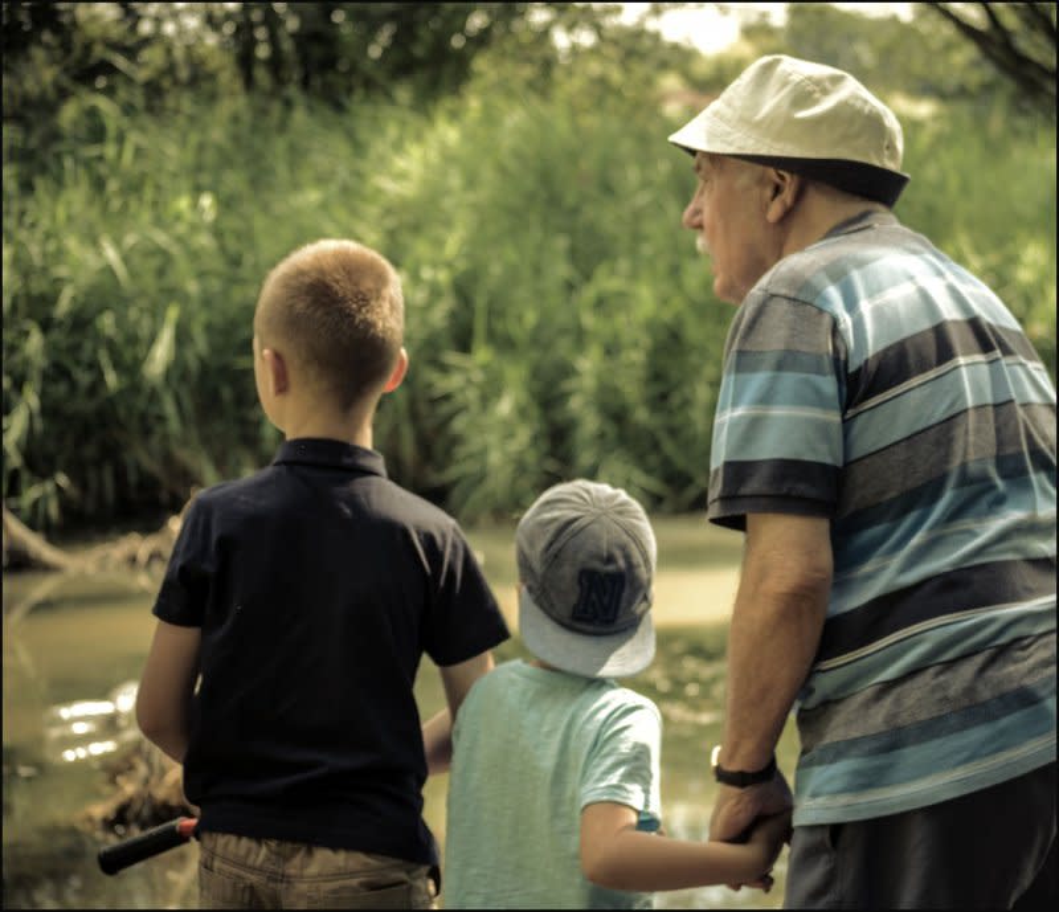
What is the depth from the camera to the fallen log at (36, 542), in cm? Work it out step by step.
Edges: (2, 516), (78, 567)
Real size across the view ≈ 27.9 cm
Size in the image = √((78 − 2)² + (567 − 516)²) = 92 px
Focal length ≈ 3650 px
Distance = focal length × real size ÷ size in the image = 3650 × 27.9 ÷ 92 = 1106.9 cm
